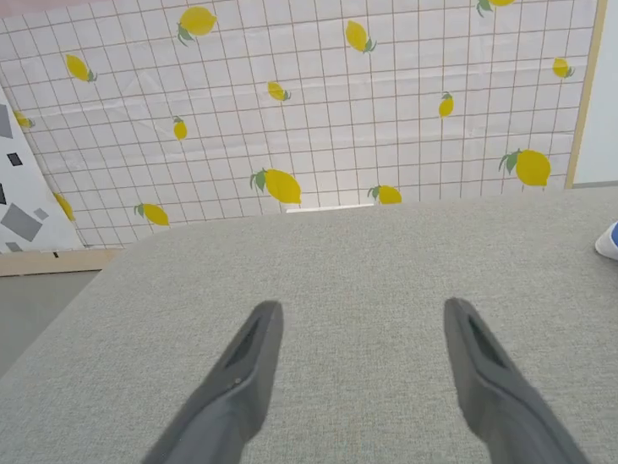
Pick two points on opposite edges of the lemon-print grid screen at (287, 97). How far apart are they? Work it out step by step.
Real span ≈ 122.5 cm
Endpoints: (31, 132), (588, 58)
Span in the image = √((588 − 31)² + (132 − 58)²) = 562 px
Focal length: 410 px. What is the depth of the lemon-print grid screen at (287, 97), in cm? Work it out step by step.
Distance = focal length × real span / span in the image = 410 × 122.5 / 562 = 89.4 cm
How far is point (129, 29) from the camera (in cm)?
80.9
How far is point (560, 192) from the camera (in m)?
0.475
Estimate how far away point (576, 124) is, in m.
0.890
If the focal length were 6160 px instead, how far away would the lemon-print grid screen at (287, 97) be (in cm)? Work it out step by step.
Distance = focal length × real span / span in the image = 6160 × 122.5 / 562 = 1342.7 cm
